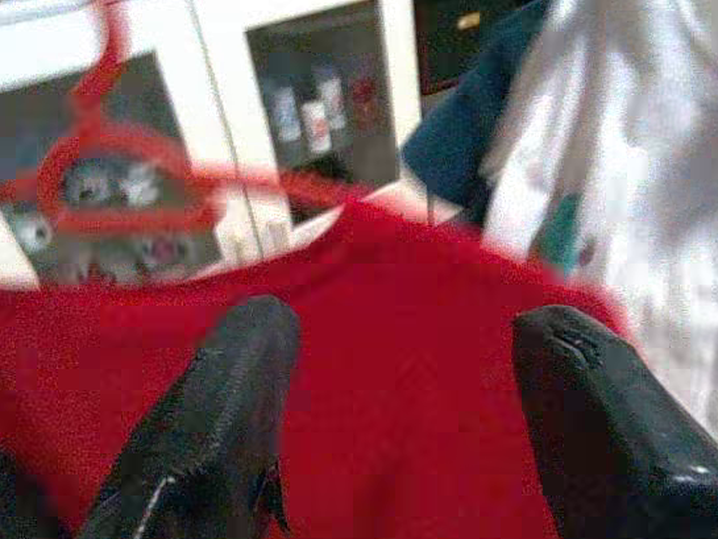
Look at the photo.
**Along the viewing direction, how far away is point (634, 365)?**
approx. 2.8 inches

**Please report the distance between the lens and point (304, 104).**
approx. 34.2 inches

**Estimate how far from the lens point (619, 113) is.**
approx. 13.3 inches

